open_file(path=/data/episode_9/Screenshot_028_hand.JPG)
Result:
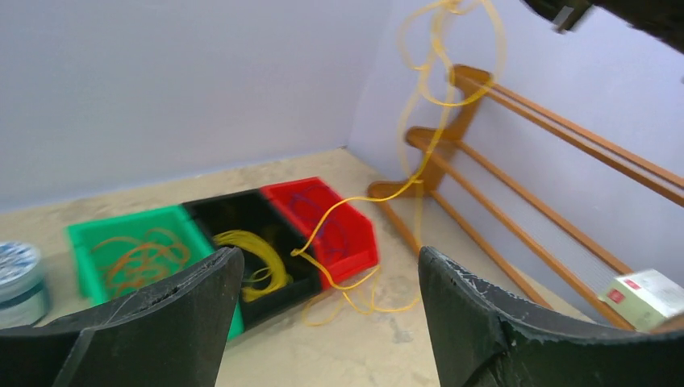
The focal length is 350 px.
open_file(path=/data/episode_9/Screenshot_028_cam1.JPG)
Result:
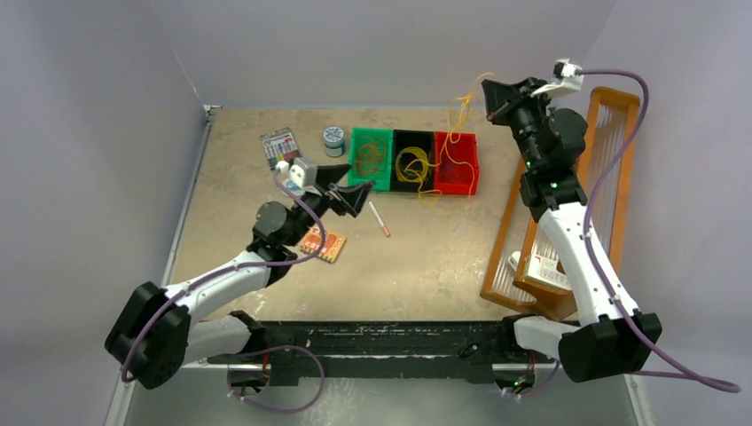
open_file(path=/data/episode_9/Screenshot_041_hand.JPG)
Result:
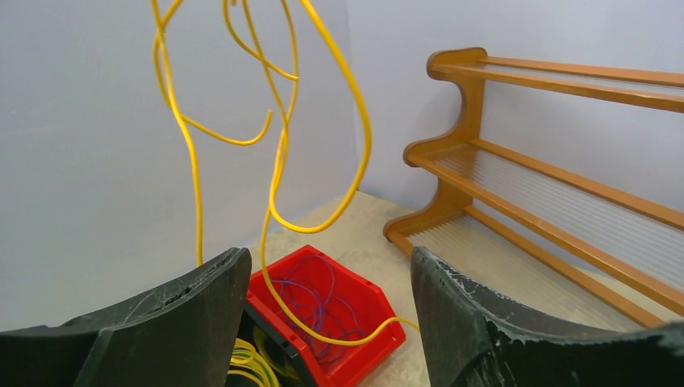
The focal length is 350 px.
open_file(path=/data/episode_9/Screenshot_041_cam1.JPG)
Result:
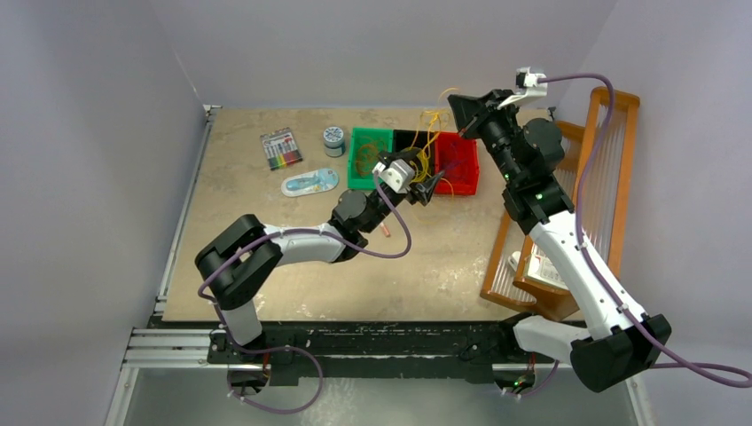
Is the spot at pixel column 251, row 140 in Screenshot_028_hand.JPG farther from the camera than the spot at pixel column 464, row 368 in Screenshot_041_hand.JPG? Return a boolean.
True
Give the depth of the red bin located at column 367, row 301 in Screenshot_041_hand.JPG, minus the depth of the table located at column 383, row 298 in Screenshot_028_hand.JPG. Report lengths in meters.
-0.104 meters
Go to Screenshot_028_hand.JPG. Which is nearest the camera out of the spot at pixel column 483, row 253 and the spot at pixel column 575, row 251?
The spot at pixel column 575, row 251
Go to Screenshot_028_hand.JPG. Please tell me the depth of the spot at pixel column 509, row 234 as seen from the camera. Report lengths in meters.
Roughly 0.718 meters
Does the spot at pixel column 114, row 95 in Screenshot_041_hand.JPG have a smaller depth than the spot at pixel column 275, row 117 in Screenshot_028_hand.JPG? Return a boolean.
True
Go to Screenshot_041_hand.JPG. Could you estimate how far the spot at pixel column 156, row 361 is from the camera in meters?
Roughly 0.075 meters
